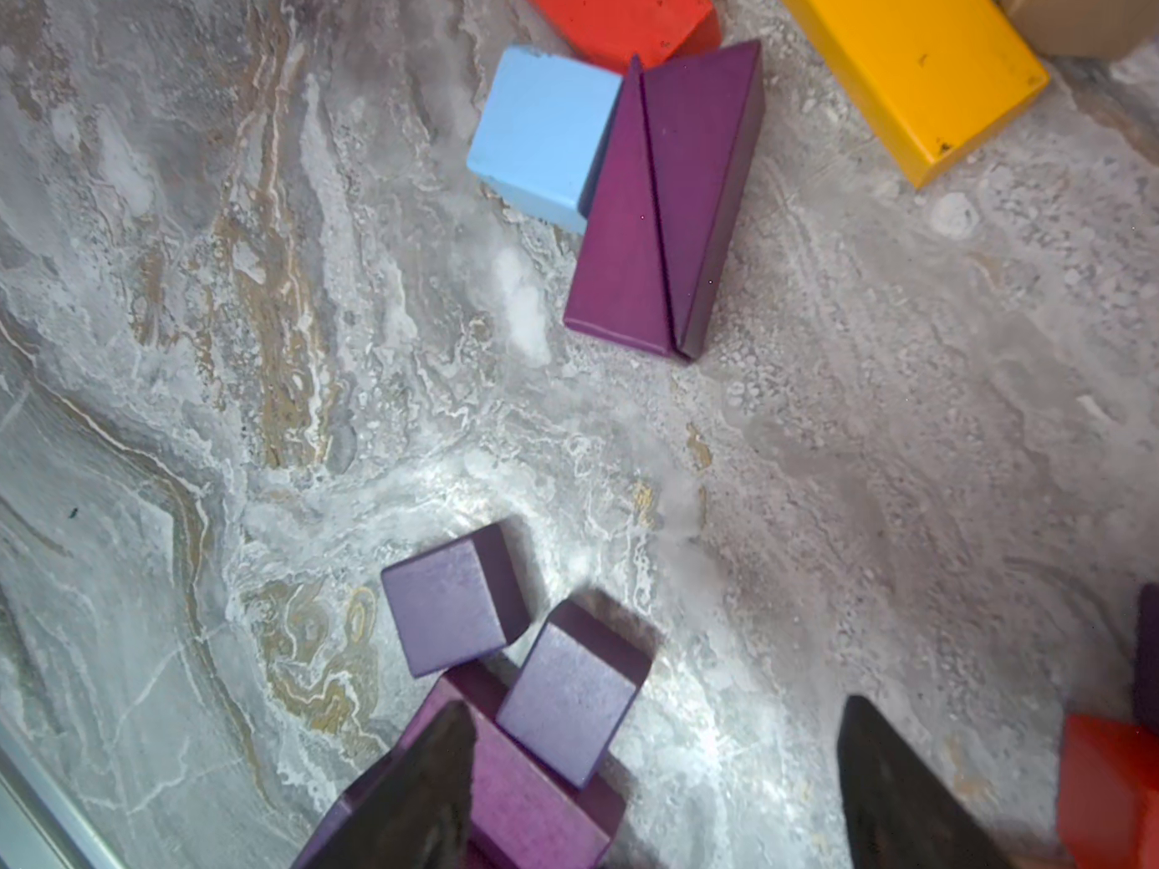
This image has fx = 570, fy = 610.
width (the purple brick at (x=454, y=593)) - 34 millimeters.
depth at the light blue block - 129 millimeters.
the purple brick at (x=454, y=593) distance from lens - 150 millimeters.
